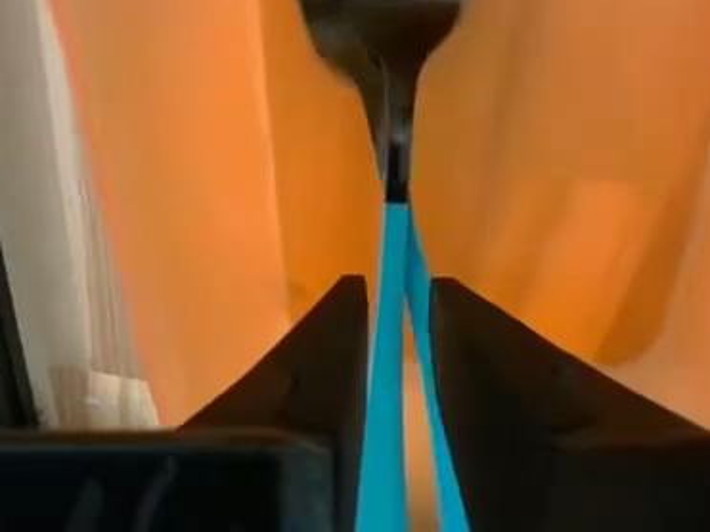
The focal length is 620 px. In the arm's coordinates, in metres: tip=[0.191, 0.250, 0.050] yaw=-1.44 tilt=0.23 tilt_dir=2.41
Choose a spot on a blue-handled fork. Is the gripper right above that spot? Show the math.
Blue-handled fork: pixel (389, 131)
Where the gripper would land: (408, 245)
Gap right in the picture: about -0.007 m
Gap up in the picture: about 0.015 m
Picture right, in the arm's axes = (cos(yaw), sin(yaw)) = (cos(-1.44), sin(-1.44)) = (0.130, -0.991)
Picture up, in the arm's axes = (-sin(yaw), cos(yaw)) = (0.991, 0.130)
Move = gap right * picture right + gap up * picture up = -0.007 * (0.130, -0.991) + 0.015 * (0.991, 0.130) = (0.014, 0.009) m
New position = tip + move = (0.191, 0.250) + (0.014, 0.009) = (0.205, 0.259) m
Distance to move = sqrt(0.014^2 + 0.009^2) = 0.017 m
Lined up (within 0.02 m)? 0.017 < 0.02, so yes
